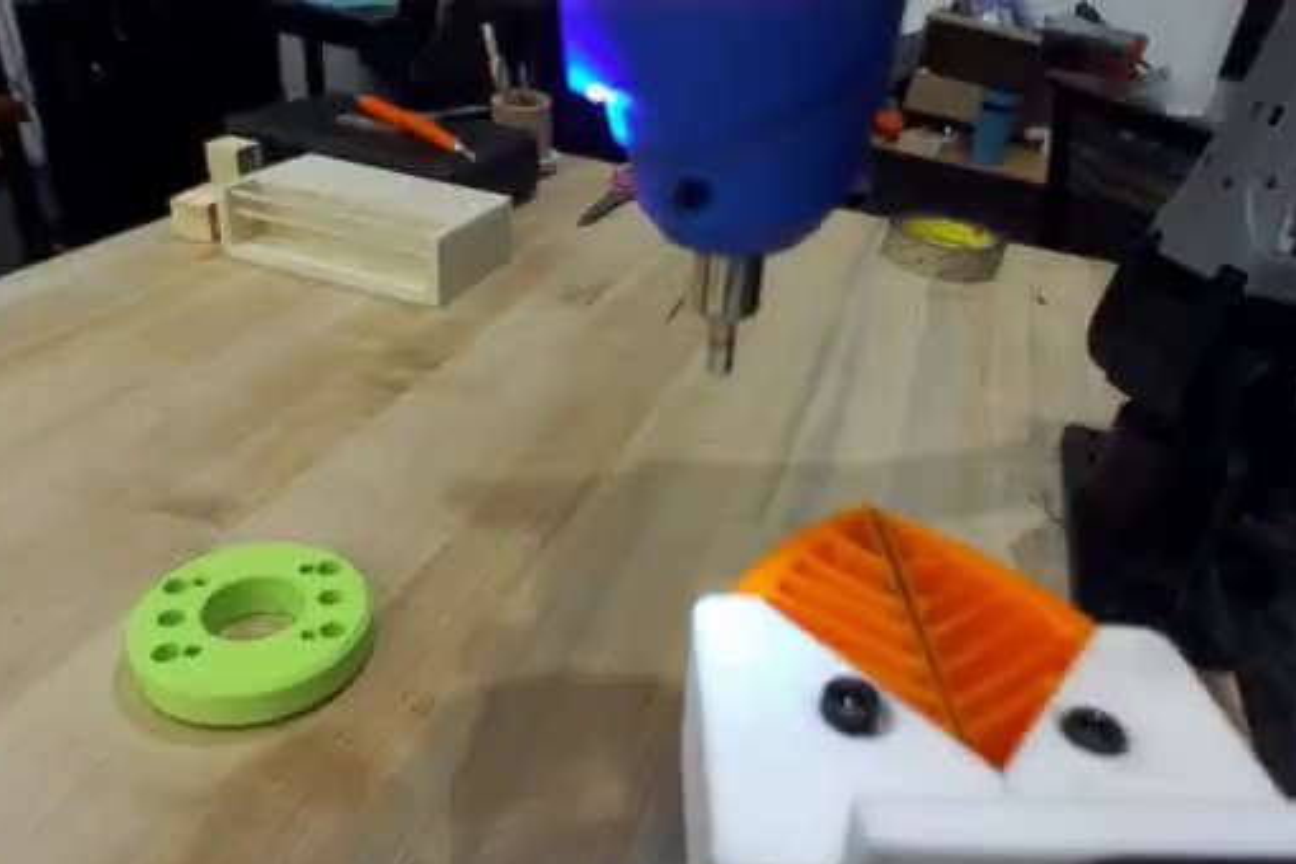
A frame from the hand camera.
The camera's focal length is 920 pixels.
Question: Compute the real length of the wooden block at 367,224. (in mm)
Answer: I'd guess 213 millimetres.

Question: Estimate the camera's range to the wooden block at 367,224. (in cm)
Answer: Roughly 66.4 centimetres from the viewpoint.

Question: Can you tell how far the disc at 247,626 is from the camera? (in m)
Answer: Looks like 0.374 metres.

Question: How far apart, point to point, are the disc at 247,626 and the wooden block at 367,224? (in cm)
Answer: Approximately 37.7 centimetres.

